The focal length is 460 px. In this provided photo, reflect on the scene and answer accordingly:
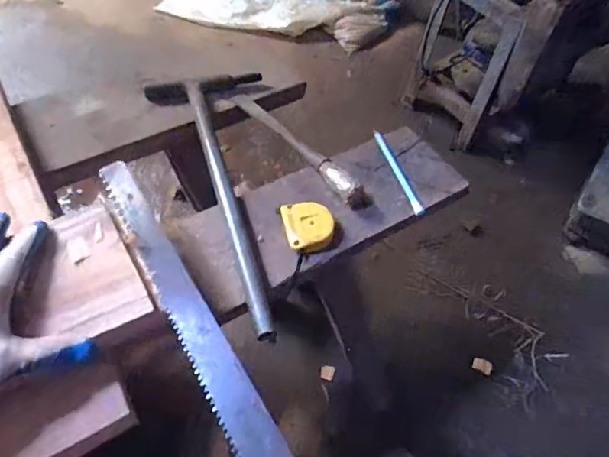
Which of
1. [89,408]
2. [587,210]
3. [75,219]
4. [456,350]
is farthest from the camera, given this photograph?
[587,210]

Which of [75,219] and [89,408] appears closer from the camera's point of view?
[89,408]

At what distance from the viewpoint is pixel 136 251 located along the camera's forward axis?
447mm

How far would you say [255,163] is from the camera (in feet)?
4.217

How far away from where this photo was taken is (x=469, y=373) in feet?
3.066

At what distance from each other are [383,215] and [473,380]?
1.836ft

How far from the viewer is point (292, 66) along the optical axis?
60.85 inches

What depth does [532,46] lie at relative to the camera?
977 millimetres

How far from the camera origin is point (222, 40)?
60.23 inches

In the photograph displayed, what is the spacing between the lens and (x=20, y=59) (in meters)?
1.621

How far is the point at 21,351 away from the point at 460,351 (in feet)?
2.682

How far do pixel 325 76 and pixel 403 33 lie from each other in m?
0.287

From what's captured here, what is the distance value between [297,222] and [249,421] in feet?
0.737

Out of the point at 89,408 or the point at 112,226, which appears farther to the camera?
the point at 112,226

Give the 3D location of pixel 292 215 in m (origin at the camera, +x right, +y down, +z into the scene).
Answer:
(-0.013, -0.014, 0.523)

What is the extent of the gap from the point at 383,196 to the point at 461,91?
34.52 inches

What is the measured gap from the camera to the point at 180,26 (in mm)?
1597

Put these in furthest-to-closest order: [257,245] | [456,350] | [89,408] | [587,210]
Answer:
1. [587,210]
2. [456,350]
3. [257,245]
4. [89,408]

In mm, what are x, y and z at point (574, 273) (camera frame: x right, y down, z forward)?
(636, 107, 1061)

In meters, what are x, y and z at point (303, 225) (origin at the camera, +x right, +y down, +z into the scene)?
(0.000, -0.004, 0.517)

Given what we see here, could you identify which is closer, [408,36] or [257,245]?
[257,245]

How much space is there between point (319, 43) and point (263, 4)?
23.1 centimetres

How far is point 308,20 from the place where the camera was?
1.509m
